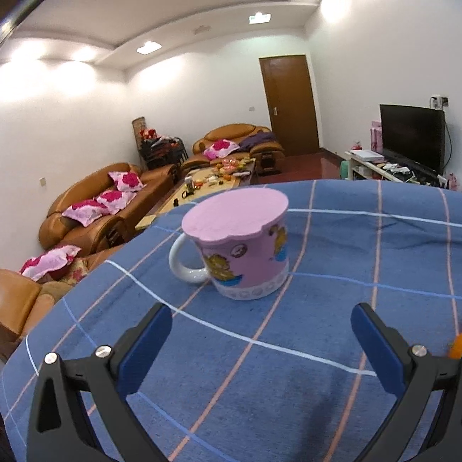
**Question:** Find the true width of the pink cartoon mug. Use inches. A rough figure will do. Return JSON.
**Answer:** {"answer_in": 4}

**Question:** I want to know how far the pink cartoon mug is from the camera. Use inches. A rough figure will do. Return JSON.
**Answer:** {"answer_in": 7}

